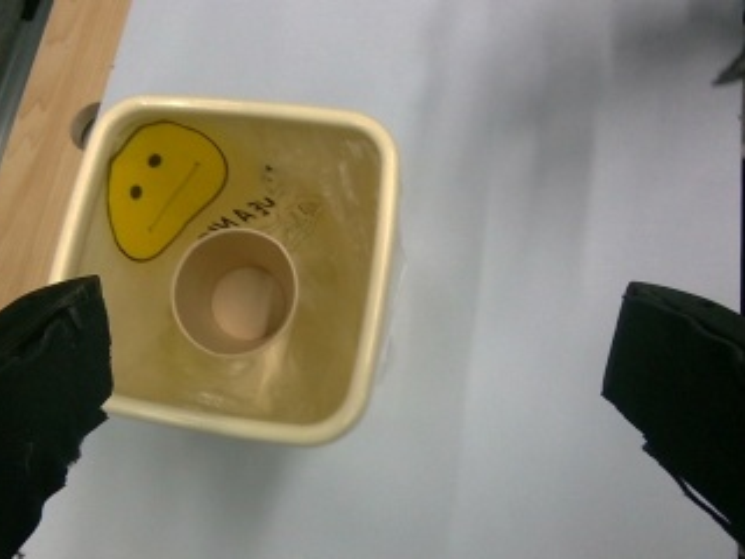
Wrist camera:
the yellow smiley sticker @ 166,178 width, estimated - 7 cm
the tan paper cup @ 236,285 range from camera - 36 cm
